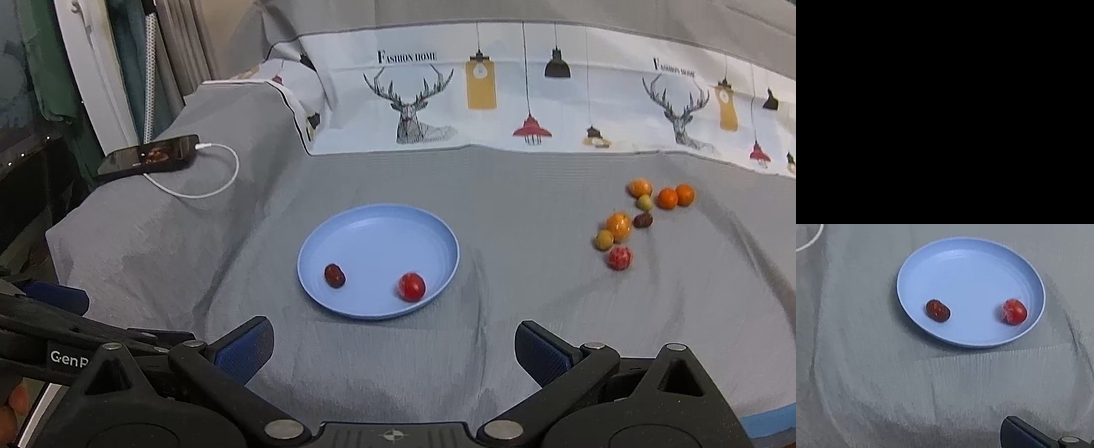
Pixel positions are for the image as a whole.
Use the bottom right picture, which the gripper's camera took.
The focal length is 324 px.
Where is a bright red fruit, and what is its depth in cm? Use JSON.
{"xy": [1013, 312], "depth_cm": 38.5}
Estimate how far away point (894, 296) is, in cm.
44.7
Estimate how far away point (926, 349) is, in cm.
39.2
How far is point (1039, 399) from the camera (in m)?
0.340
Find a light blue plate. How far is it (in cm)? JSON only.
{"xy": [972, 259], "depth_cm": 46.6}
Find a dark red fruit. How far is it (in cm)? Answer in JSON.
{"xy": [937, 310], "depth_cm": 40.2}
